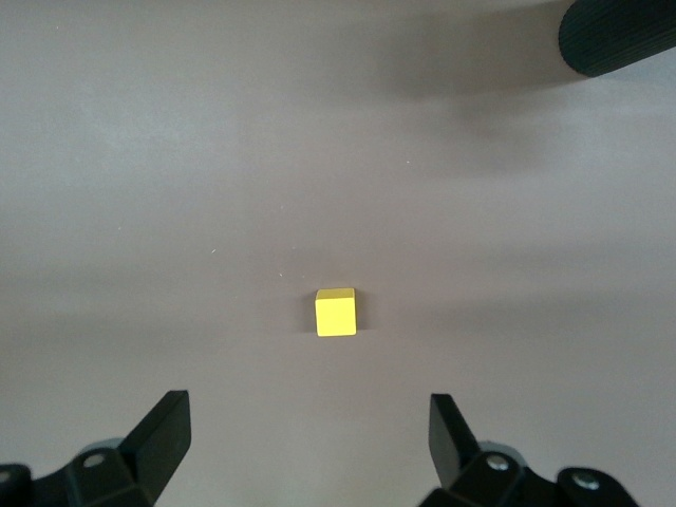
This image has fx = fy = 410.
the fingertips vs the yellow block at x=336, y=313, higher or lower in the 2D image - lower
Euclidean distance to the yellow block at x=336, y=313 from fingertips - 34.0 cm
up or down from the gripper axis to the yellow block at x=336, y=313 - down
